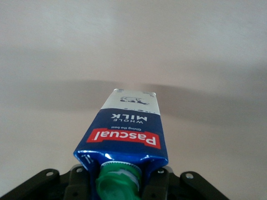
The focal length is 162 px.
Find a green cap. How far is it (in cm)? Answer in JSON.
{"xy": [119, 181], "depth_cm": 10.0}
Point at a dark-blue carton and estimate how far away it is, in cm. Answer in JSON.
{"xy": [127, 133], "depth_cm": 12.9}
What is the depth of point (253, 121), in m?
0.449
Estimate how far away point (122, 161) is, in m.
0.107
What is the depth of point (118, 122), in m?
0.145
